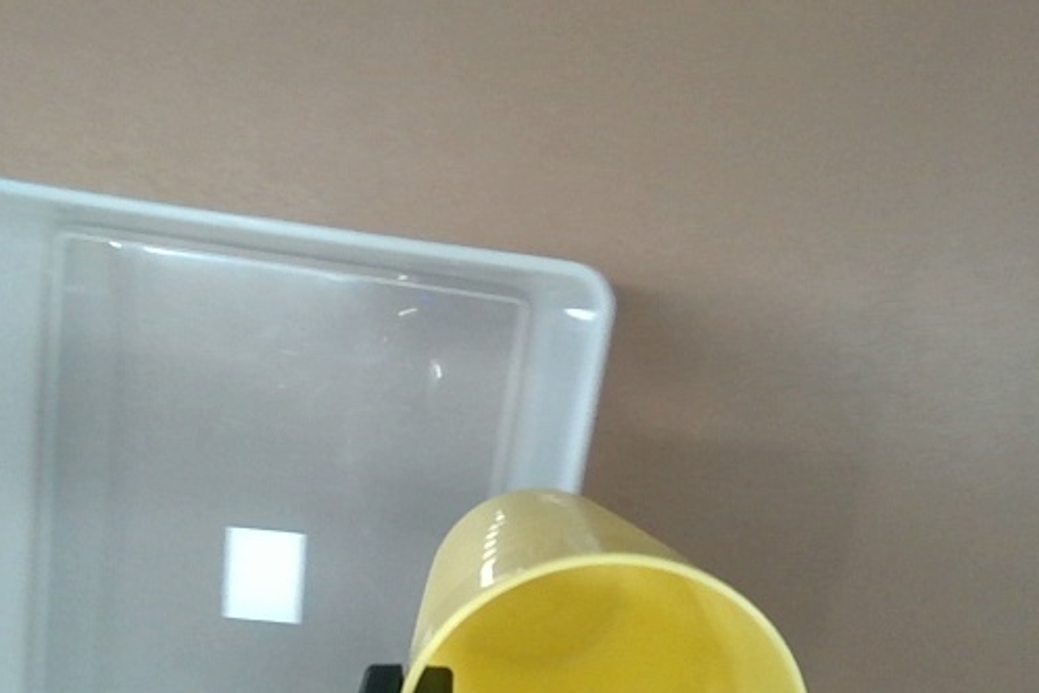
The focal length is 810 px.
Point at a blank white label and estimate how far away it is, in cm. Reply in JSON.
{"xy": [263, 558], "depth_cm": 38.4}
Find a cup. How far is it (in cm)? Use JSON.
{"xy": [610, 662], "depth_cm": 22.2}
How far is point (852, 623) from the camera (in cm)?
39.7
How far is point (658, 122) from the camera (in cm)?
35.0
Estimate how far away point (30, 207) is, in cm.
28.6
